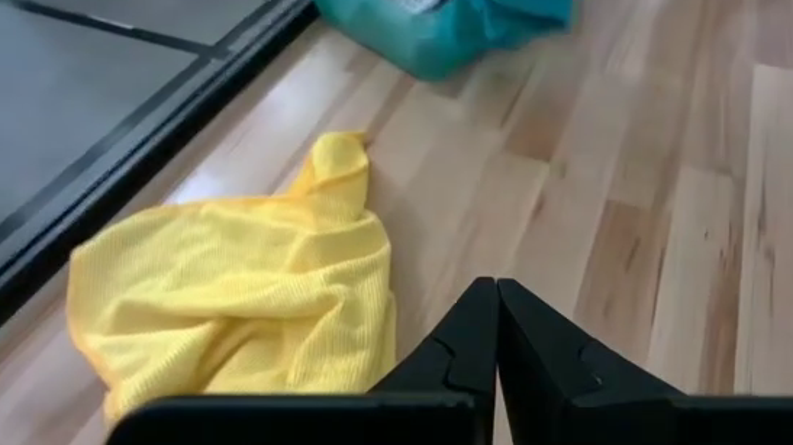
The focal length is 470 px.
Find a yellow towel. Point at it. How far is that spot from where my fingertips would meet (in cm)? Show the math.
Where the fingertips would meet: at (503, 302), depth: about 11.0 cm
Yellow towel: at (229, 296), depth: about 26.9 cm
Forward = object depth - fingertip depth = 26.9 - 11.0 = 15.9 cm
Right of the fingertips: about -14.3 cm
Down from the fingertips: about 2.5 cm
Distance = sqrt(forward^2 + right^2 + down^2) = sqrt(15.9^2 + (-14.3)^2 + 2.5^2) = 21.5 cm
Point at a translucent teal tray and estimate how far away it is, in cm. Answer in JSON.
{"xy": [432, 41], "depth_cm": 37.6}
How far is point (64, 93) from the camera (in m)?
1.95
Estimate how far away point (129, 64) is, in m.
2.05
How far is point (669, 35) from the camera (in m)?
0.43
